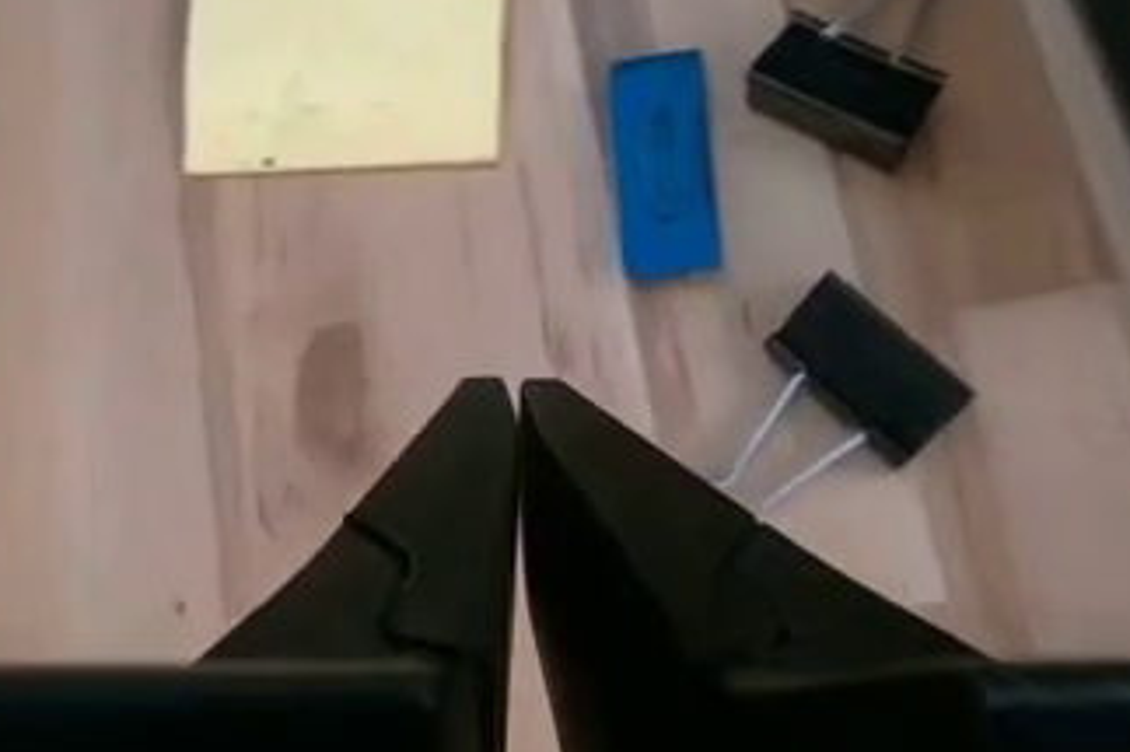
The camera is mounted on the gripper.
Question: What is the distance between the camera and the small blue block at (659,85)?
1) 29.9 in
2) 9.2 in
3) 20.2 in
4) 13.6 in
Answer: 2) 9.2 in

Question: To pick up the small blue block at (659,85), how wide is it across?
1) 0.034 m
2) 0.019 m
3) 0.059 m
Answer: 2) 0.019 m

